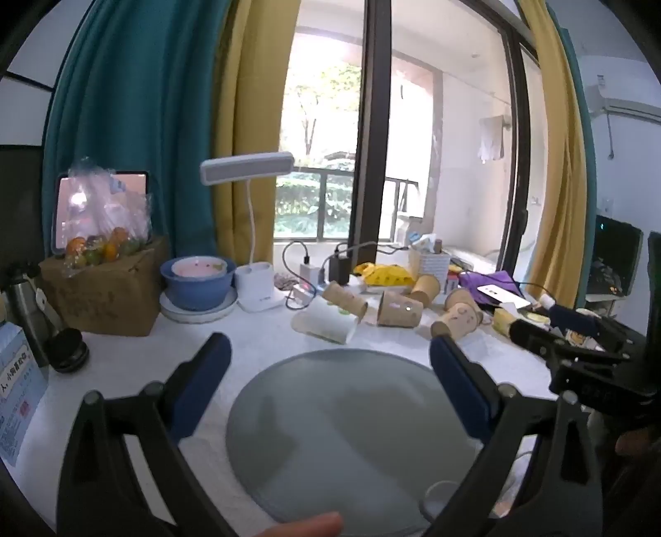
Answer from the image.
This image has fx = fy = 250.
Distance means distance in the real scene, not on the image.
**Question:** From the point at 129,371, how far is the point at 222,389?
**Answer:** 15.4 cm

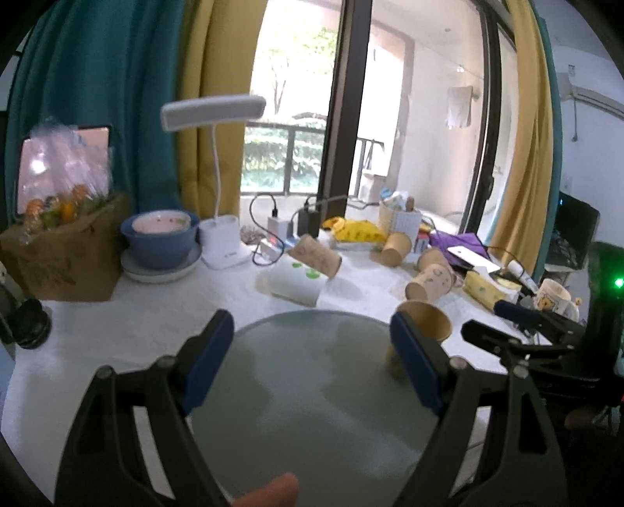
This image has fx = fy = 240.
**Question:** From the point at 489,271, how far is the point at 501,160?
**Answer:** 140.8 cm

